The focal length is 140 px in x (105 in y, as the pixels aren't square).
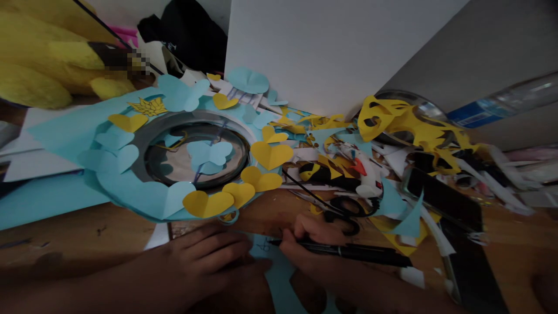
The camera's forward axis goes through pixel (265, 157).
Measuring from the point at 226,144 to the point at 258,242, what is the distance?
0.17 m

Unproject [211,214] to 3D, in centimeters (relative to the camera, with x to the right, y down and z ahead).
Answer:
(-5.5, 7.8, 14.2)

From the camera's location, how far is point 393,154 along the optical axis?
0.903 ft

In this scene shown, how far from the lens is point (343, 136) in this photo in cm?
27.2

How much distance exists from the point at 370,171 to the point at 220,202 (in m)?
0.23

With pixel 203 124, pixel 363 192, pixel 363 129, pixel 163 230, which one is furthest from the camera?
pixel 363 129

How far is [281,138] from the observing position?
17.7 centimetres

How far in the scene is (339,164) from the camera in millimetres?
252

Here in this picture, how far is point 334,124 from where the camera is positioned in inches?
10.90

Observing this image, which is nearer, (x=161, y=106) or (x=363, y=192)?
(x=161, y=106)

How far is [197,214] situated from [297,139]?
21.3 cm

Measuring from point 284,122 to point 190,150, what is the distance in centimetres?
16.6

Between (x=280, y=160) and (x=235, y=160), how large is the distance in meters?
0.07

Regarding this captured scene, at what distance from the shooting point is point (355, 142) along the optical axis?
26.8 centimetres

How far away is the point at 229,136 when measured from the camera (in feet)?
0.71

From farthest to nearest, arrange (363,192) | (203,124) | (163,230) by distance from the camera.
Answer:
(203,124) > (363,192) > (163,230)

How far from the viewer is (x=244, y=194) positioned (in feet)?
0.50

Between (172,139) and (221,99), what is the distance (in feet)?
0.31

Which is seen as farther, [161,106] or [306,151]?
[306,151]

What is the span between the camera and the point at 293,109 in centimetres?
29.8

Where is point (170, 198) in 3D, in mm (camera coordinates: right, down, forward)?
(-94, 56, 138)

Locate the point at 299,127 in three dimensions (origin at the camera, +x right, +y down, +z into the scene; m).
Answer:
(0.064, -0.070, 0.249)
